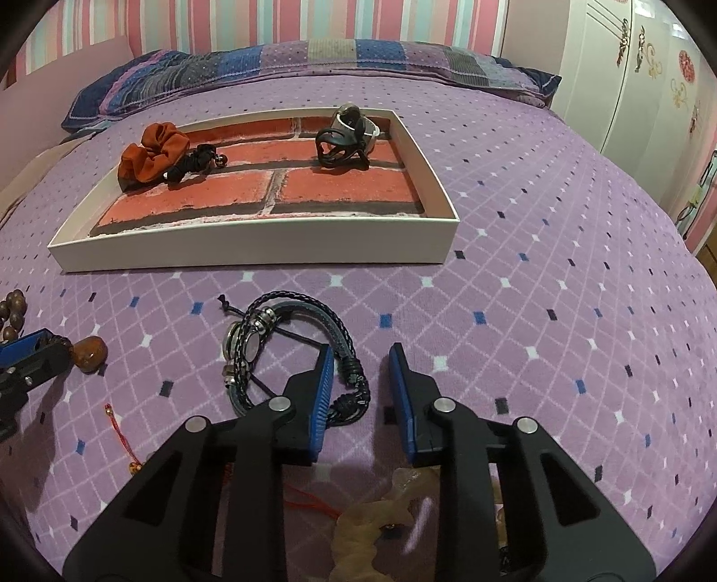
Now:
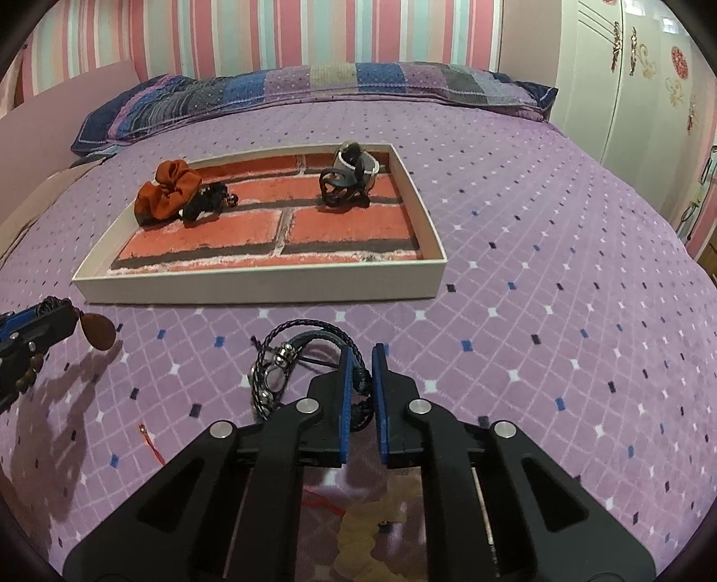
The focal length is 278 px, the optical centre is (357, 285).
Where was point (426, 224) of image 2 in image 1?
[433, 183]
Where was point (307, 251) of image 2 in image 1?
[300, 210]
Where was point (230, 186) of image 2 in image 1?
[219, 149]
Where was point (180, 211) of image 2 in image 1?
[165, 174]
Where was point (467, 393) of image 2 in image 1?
[482, 371]
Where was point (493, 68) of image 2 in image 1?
[495, 54]
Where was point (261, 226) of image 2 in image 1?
[251, 186]
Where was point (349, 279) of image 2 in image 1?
[348, 237]
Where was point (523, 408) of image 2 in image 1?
[542, 390]
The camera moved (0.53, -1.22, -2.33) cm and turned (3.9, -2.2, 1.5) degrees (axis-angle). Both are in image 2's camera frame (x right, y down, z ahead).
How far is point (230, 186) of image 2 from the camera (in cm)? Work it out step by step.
Same point in image 1: (219, 149)
Lens distortion: too large to triangulate
Depth by eye ≈ 32.0 cm
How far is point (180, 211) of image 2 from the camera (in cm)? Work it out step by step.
Same point in image 1: (165, 174)
Lens distortion: too large to triangulate
Depth by eye ≈ 26.5 cm
